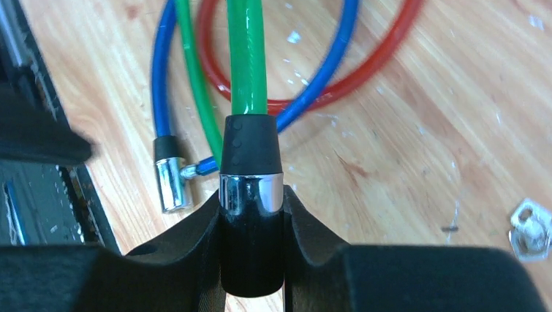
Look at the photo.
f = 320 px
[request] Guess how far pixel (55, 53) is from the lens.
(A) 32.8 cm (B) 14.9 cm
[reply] (A) 32.8 cm
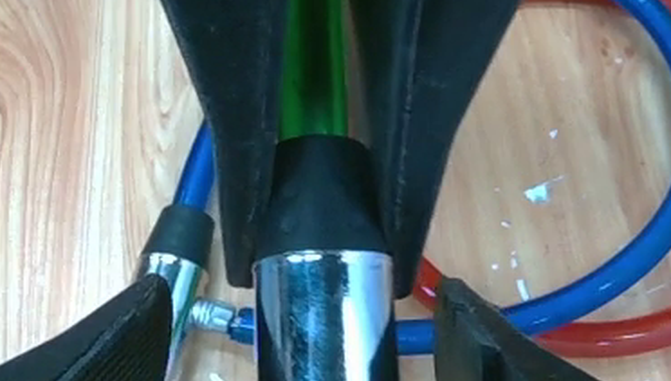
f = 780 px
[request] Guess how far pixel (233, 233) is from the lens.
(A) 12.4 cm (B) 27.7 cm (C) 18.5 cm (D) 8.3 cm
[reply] (A) 12.4 cm
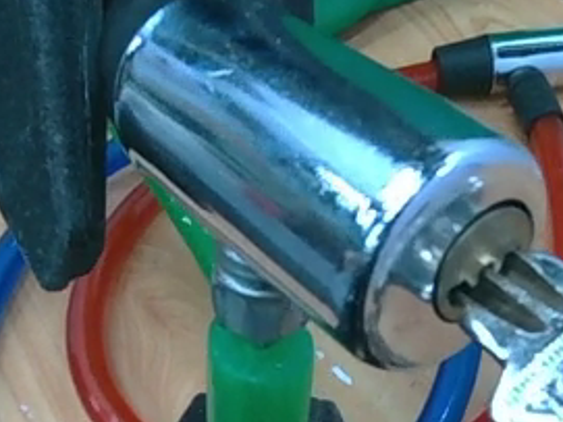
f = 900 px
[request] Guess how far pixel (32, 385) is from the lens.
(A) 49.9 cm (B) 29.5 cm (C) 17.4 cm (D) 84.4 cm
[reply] (B) 29.5 cm
